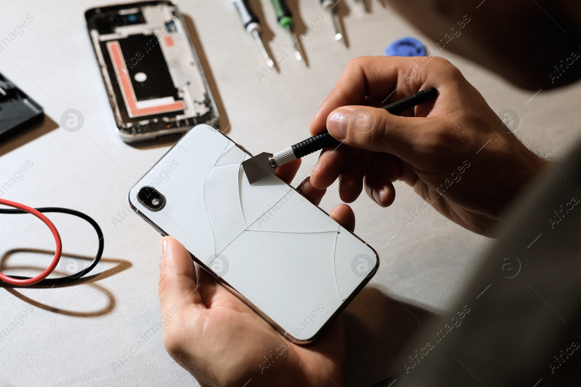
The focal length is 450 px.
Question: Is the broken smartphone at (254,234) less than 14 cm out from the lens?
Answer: no

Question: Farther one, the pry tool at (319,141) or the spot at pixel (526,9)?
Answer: the spot at pixel (526,9)

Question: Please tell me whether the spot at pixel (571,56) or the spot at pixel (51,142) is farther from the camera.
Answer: the spot at pixel (571,56)

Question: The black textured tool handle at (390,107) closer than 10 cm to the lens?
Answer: no

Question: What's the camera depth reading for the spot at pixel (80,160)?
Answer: ~31.3 cm

